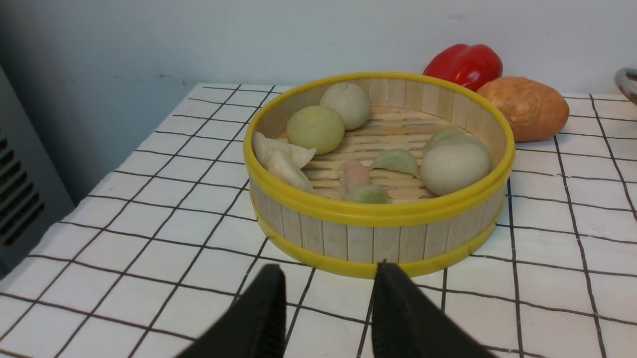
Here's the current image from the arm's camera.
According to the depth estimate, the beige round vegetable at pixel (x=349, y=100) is 16.7in from the camera.
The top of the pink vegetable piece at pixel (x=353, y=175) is 1.6in above the table.
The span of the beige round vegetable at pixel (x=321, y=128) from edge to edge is 2.0in.
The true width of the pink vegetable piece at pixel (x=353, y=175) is 0.9in.
